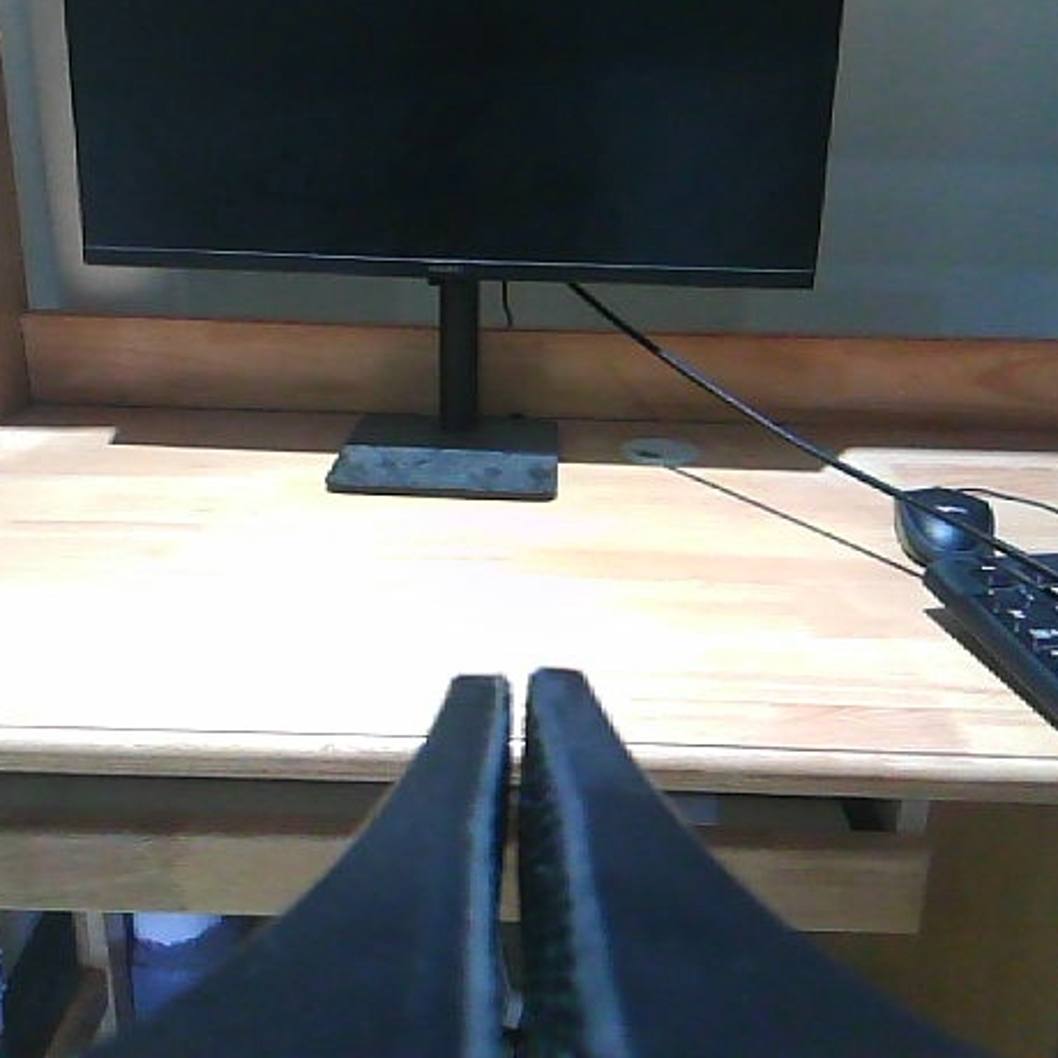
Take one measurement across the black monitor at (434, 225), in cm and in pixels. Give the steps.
Actual size ~ 52.9 cm
Opposite edges: (81, 225), (819, 225)
Size in pixels = 819 - 81 = 738 px
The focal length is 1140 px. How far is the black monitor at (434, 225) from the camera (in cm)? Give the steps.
Depth = focal length * actual size / size in pixels = 1140 * 52.9 / 738 = 81.7 cm
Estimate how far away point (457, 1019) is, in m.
0.061
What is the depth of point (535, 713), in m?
0.105
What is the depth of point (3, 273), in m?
0.951
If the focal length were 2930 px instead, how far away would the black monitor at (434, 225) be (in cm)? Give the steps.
Depth = focal length * actual size / size in pixels = 2930 * 52.9 / 738 = 210.0 cm
